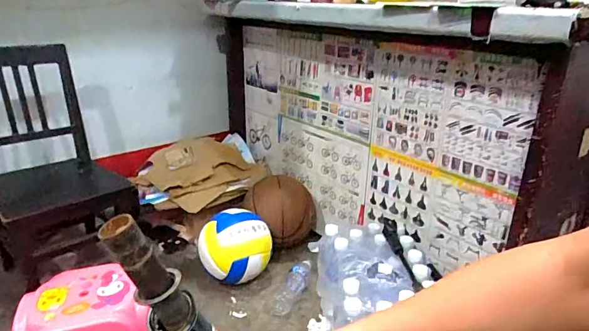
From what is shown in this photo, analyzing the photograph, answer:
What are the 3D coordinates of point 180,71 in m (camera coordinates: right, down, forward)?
(-0.450, -0.371, 1.668)

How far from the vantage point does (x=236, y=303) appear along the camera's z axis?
112.7 centimetres

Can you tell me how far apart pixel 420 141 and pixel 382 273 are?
33.0cm

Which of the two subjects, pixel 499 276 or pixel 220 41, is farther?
pixel 220 41

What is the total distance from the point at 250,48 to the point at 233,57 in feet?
0.271

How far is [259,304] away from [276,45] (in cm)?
79.7

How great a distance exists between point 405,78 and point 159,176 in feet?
2.777

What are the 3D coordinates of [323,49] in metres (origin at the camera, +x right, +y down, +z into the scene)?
(0.083, -0.331, 1.206)

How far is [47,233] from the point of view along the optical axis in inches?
45.69

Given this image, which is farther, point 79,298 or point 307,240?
point 307,240

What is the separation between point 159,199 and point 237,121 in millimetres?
410

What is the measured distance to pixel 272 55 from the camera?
1401 millimetres

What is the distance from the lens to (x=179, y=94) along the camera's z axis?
1732 millimetres

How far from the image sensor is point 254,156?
1.607 metres

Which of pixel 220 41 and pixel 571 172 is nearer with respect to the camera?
pixel 571 172

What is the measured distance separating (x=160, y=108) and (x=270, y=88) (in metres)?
0.513

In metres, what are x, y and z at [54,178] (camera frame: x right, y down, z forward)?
(-0.731, 0.041, 1.287)

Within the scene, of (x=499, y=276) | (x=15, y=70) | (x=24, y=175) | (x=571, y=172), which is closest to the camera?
(x=499, y=276)

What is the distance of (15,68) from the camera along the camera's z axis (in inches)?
44.23

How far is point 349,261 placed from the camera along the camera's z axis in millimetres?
959

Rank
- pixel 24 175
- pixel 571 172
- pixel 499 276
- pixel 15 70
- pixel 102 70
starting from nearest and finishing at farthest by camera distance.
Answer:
1. pixel 499 276
2. pixel 571 172
3. pixel 15 70
4. pixel 24 175
5. pixel 102 70

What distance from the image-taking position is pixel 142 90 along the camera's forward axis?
64.40 inches

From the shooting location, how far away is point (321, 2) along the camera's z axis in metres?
1.010
